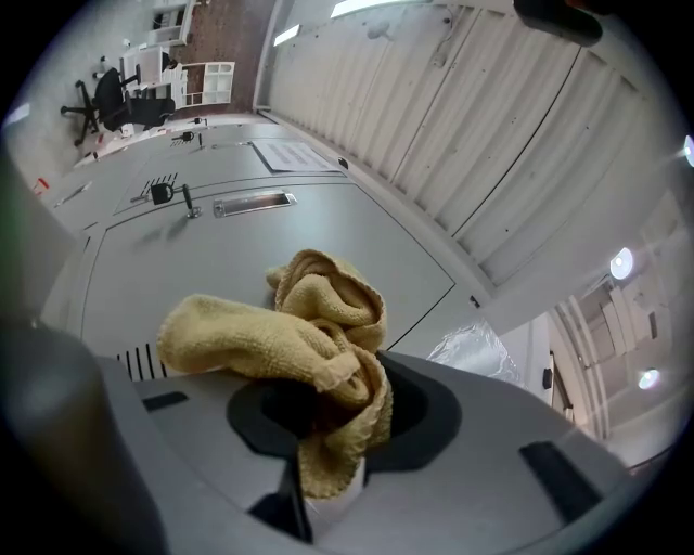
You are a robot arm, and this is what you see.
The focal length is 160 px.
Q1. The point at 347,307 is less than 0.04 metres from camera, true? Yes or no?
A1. no

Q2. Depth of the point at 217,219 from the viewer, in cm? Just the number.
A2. 15.4

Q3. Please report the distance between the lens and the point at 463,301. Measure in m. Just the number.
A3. 0.199

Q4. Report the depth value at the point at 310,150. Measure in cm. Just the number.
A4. 37.7

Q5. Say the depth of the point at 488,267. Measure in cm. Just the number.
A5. 96.2

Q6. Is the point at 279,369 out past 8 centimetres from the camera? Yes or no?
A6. no

